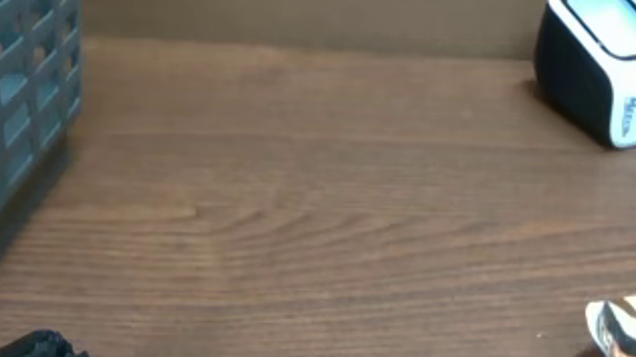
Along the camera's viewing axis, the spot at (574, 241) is 0.39m out.
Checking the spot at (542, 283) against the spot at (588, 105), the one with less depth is the spot at (542, 283).
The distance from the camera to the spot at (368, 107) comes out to 0.53m.
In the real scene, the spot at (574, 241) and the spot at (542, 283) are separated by 0.05m, point to point.
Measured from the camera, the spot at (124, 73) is 0.57m away.
